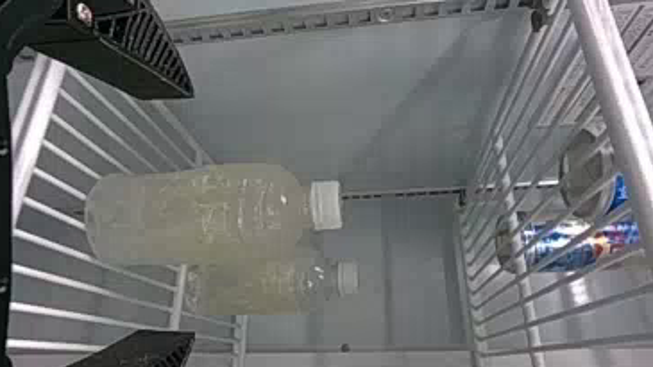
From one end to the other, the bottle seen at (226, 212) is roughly 15.4 cm.
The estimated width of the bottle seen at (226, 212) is 5.7 cm.
